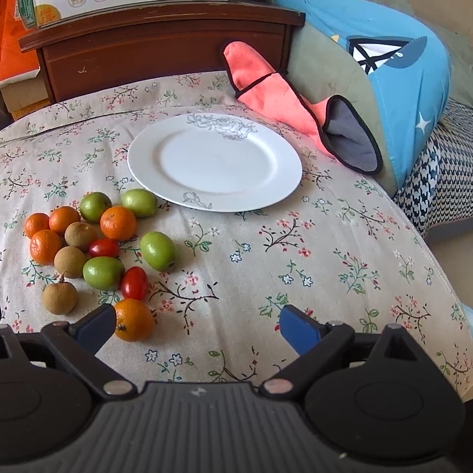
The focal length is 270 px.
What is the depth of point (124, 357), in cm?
18.5
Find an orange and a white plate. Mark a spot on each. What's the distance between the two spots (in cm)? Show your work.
Orange: pixel (135, 321), depth ≈ 17.5 cm
White plate: pixel (204, 161), depth ≈ 31.1 cm
Gap across the image ≈ 15.7 cm
Depth gap = 31.1 - 17.5 = 13.6 cm
Distance = sqrt(gap across the image^2 + depth gap^2) = sqrt(15.7^2 + 13.6^2) = 20.8 cm
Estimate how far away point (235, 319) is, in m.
0.201
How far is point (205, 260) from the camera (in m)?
0.229
